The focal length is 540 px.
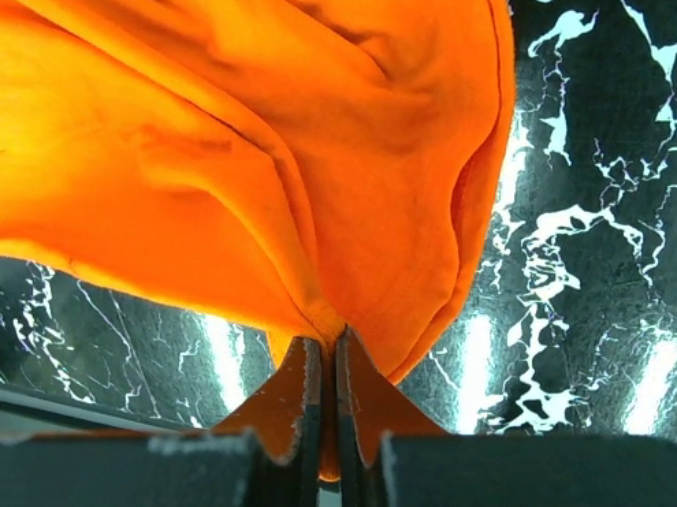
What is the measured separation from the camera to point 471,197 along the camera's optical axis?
0.182m

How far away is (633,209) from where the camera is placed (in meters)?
0.217

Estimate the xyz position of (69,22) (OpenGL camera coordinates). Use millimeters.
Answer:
(-104, 89, -206)

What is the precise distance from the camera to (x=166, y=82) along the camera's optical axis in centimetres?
20.8

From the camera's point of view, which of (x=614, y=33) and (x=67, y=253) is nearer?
(x=614, y=33)

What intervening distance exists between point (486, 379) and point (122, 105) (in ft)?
0.745

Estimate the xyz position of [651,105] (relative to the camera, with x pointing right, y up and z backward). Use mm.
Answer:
(113, 53, -194)

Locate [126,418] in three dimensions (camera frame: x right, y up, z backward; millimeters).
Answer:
(-173, -135, -430)

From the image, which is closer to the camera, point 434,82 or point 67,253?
point 434,82

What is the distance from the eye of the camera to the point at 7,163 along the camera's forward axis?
0.900 feet

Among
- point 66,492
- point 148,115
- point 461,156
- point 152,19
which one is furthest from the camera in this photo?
point 148,115

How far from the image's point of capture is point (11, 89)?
9.63 inches

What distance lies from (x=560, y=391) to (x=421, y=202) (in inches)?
6.27

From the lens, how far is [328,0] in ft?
0.611

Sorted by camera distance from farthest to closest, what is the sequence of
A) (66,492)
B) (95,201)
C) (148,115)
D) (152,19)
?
(95,201), (148,115), (152,19), (66,492)

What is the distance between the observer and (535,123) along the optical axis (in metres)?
0.209

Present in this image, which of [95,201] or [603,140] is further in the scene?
[95,201]

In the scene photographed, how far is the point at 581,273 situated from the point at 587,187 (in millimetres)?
43

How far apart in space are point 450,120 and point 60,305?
1.005ft

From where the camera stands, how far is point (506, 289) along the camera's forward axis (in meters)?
0.256

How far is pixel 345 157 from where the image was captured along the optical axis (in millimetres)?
197

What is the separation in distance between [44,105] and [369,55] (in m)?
0.156

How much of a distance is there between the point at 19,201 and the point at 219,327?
0.130 meters
